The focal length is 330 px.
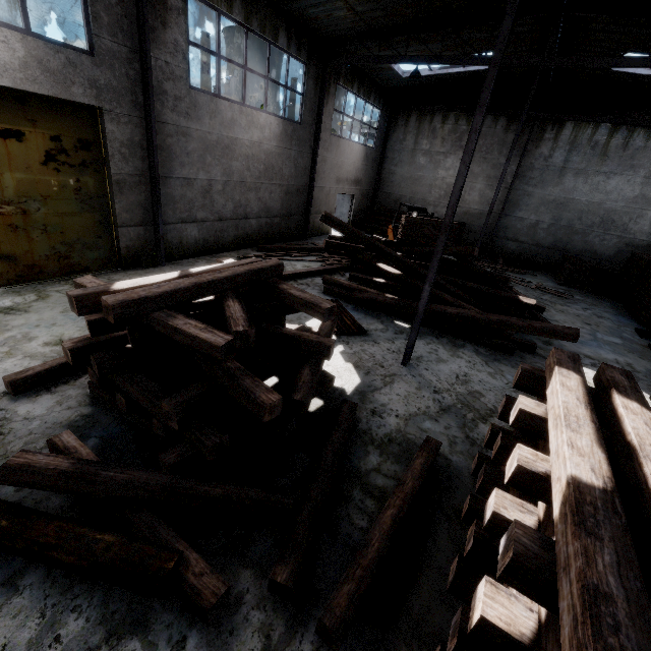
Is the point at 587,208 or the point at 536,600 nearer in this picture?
the point at 536,600

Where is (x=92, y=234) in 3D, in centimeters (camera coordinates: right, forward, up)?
(-601, 838, 234)

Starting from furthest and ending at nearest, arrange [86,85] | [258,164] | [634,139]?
[634,139], [258,164], [86,85]

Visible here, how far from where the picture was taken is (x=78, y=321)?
21.1ft

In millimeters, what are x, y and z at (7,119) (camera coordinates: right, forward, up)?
(-6264, 6414, 4059)

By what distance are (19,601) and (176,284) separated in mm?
3133

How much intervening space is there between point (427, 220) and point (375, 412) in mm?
11355

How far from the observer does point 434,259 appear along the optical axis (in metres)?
5.77

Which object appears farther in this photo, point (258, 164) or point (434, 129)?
point (434, 129)

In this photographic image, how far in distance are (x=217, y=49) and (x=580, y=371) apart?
1193 centimetres

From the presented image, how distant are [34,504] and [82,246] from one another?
23.3ft

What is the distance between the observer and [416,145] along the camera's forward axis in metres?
19.9

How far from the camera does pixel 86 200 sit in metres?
8.03

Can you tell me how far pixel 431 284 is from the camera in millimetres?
6125

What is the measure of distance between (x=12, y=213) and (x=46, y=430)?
5.68 meters

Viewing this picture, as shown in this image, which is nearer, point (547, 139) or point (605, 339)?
point (605, 339)

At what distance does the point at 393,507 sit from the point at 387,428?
59.9 inches

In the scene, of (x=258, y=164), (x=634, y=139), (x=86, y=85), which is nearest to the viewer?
(x=86, y=85)

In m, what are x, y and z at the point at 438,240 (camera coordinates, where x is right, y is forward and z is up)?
(1.96, 5.64, 1.47)

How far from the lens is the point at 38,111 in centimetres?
675

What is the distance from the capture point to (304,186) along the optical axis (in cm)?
1513

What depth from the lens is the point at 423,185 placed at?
20.4m

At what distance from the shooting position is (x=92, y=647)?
2.43 m
